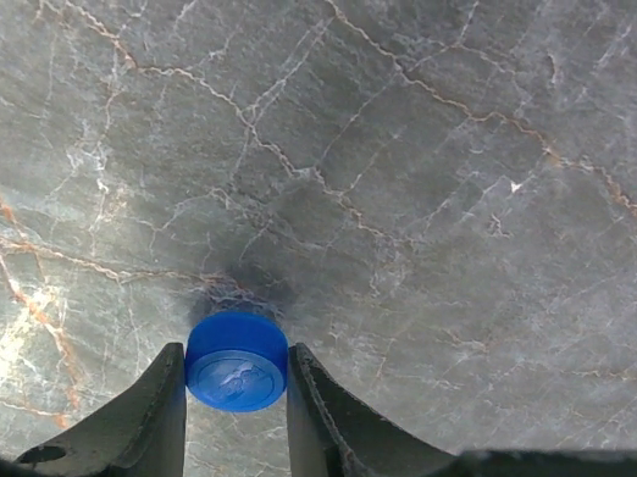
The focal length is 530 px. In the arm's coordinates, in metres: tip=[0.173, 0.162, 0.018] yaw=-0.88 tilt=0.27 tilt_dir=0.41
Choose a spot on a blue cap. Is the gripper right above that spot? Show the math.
Blue cap: pixel (237, 353)
Going straight down, the gripper lands at: (238, 353)
Offset right in the picture ≈ 0.000 m
Offset up in the picture ≈ 0.009 m
Picture right, in the arm's axes = (cos(yaw), sin(yaw)) = (cos(-0.88), sin(-0.88)) = (0.637, -0.771)
Picture up, in the arm's axes = (-sin(yaw), cos(yaw)) = (0.771, 0.637)
Move = offset right × picture right + offset up × picture up = 0.000 × (0.637, -0.771) + 0.009 × (0.771, 0.637) = (0.007, 0.006) m
Goal = tip + move = (0.173, 0.162) + (0.007, 0.006) = (0.180, 0.168) m
Length of the move = √(0.007² + 0.006²) = 0.009 m
Lined up (within 0.02 m)? 0.009 < 0.02, so yes
